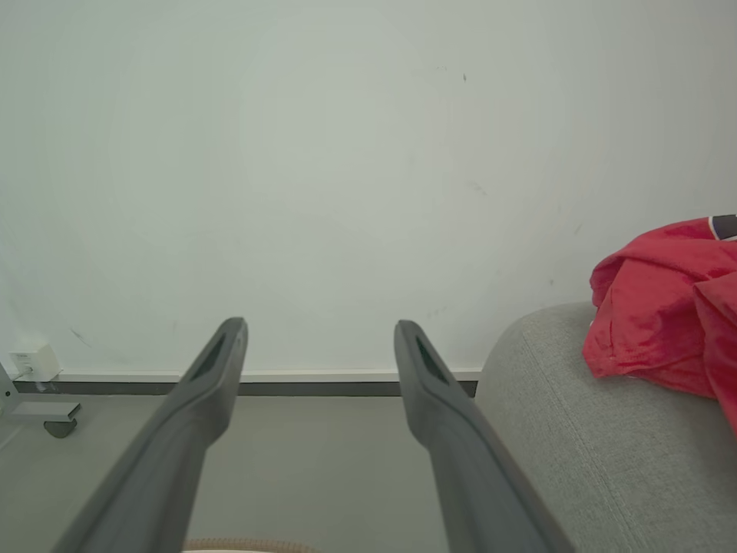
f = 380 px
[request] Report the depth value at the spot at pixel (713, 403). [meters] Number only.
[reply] 0.275
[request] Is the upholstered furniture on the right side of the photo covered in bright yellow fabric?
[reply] No, the upholstered furniture on the right is covered in grey fabric.
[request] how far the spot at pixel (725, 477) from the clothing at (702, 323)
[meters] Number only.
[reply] 0.095
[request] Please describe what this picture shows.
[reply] The picture shows two dark grey gripper fingers in front of a pale wall and a grey floor, with a red cloth item resting on a grey upholstered piece of furniture at the right and a caster wheel near a small white box on the wall at the left.
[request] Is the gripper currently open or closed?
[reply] The gripper is open.
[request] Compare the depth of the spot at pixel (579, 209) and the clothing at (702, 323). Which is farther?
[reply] spot at pixel (579, 209)
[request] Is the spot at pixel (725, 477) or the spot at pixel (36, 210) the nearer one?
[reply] spot at pixel (725, 477)
